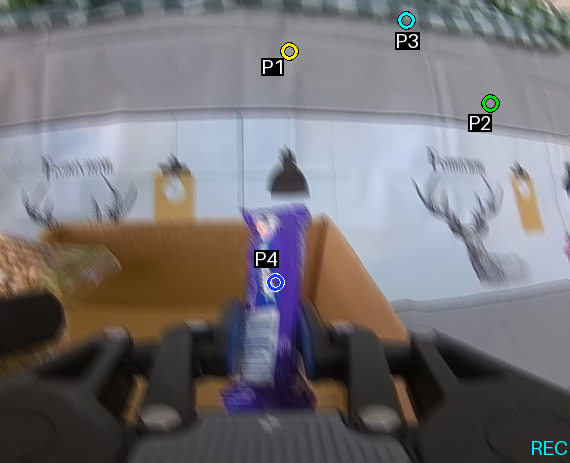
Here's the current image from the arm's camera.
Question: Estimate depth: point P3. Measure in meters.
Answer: 0.545

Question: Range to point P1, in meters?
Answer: 0.524

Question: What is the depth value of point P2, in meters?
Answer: 0.595

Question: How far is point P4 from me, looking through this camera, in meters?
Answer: 0.141

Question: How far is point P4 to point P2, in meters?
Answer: 0.653

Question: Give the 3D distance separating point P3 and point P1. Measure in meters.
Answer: 0.224

